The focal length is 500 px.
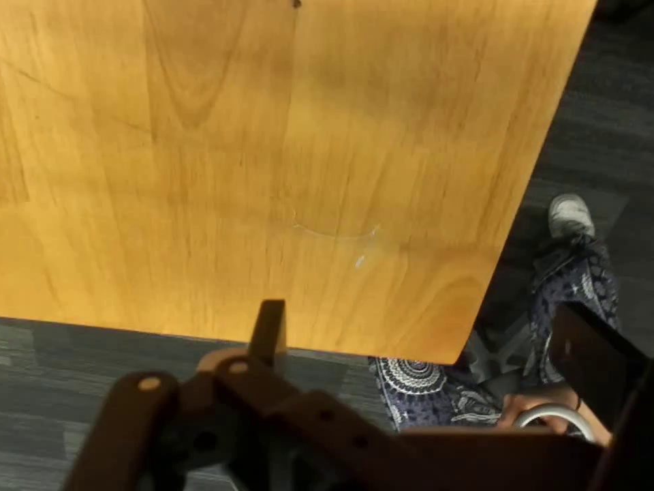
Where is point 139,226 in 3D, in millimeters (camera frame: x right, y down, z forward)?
(-118, -12, 315)

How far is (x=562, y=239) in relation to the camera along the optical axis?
122.4 cm

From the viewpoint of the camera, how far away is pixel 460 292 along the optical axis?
33.7cm

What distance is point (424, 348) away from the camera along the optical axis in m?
0.36

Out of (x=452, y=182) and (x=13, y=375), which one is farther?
(x=13, y=375)

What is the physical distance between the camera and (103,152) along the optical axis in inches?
11.36

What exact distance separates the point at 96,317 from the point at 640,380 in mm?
341

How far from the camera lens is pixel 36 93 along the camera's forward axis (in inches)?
10.67

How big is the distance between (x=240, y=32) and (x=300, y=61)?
0.03 meters

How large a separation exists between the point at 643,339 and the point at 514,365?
465 mm

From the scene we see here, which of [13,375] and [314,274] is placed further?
[13,375]

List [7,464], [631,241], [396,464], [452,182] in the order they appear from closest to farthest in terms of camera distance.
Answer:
[396,464] < [452,182] < [631,241] < [7,464]

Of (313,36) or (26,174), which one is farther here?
(26,174)

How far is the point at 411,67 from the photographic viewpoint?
260mm

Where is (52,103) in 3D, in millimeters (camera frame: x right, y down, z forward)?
(-150, -77, 274)

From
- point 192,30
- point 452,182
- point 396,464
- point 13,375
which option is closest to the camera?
point 396,464

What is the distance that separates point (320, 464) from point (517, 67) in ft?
0.79

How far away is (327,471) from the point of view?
0.08 meters

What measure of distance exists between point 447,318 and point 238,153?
18.1cm

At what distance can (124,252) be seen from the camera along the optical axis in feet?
1.07

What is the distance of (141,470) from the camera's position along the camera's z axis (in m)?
0.08

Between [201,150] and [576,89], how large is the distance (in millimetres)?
1091

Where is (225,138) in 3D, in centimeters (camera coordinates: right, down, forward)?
(-5.8, -6.0, 28.3)
